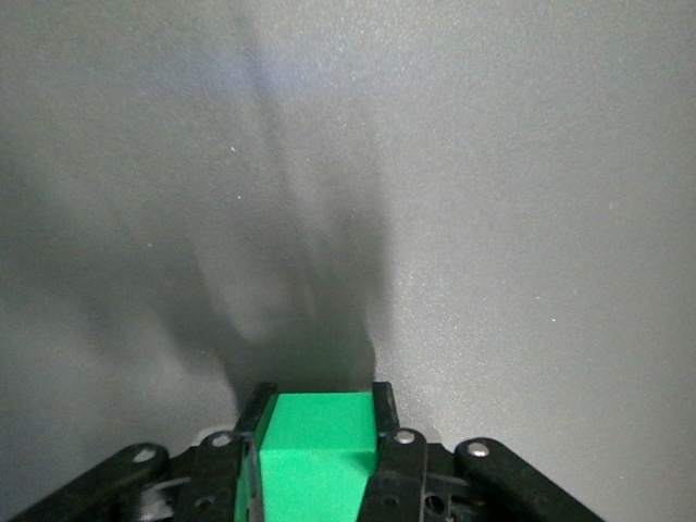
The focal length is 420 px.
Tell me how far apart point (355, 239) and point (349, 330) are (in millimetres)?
36

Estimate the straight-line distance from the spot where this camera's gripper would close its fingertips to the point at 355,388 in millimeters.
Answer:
19

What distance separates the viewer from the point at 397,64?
140 mm

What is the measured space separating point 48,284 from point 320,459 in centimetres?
11.3

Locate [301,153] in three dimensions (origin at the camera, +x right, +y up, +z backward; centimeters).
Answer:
(-1.7, 3.8, -14.5)

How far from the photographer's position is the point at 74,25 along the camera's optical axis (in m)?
0.13

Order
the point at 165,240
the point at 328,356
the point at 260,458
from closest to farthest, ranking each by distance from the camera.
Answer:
1. the point at 260,458
2. the point at 165,240
3. the point at 328,356

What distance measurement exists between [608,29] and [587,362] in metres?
0.13

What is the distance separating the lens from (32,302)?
148 millimetres

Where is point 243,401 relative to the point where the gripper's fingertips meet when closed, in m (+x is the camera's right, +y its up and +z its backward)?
(-0.033, 0.007, -0.005)

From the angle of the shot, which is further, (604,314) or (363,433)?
(604,314)

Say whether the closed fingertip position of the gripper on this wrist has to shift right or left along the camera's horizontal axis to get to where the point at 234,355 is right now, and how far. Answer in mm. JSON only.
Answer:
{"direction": "left", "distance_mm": 35}

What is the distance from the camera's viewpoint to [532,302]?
6.73 inches

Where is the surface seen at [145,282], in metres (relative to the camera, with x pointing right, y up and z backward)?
(-0.074, -0.006, -0.151)

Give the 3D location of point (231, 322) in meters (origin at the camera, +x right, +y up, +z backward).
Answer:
(-0.045, -0.021, -0.159)

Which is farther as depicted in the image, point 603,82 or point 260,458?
point 603,82

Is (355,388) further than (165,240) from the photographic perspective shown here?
Yes

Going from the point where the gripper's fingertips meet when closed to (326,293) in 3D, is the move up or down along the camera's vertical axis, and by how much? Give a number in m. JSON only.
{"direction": "up", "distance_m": 0.052}

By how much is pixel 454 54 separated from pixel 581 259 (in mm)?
93

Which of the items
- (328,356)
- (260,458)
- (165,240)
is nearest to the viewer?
(260,458)

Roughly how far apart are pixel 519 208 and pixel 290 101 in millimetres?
92

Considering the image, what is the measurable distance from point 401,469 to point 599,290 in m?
0.12

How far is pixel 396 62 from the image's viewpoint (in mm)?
140

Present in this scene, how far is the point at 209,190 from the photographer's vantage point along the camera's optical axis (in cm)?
14.5

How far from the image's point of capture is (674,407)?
195 mm

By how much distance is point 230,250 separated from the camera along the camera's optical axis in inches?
5.95

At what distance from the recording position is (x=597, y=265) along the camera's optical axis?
0.17 meters
